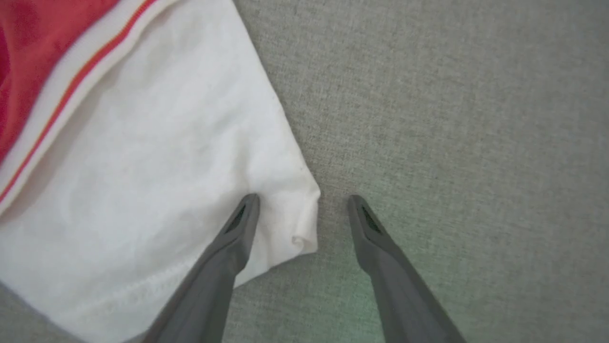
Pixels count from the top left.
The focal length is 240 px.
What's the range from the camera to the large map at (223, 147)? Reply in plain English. I can't find the large map in this picture.
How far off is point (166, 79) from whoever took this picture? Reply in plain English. It's roughly 9.7cm from the lens.
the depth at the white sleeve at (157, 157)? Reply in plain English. Roughly 9.4cm.
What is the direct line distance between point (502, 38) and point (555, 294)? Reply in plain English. The distance is about 12.9cm.
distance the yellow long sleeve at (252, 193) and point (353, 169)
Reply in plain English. I don't see the yellow long sleeve anywhere in the frame.
